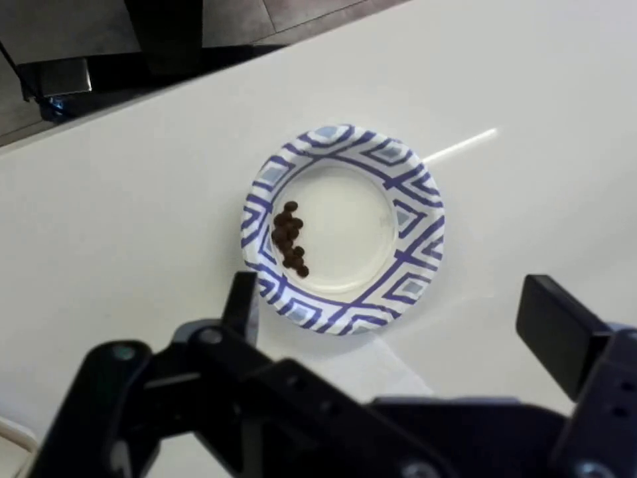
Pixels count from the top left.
The distance between the lens and the spot at pixel <523, 67> is 41.4 centimeters.
The distance between the lens and the spot at pixel <208, 157> is 36.1 centimeters.
The distance between the lens and the spot at pixel <385, 419> is 8.2 centimeters.
The distance between the lens and the spot at pixel <509, 444> is 8.6 centimeters.
The distance between the lens and the spot at pixel <396, 320> is 40.2 centimeters.
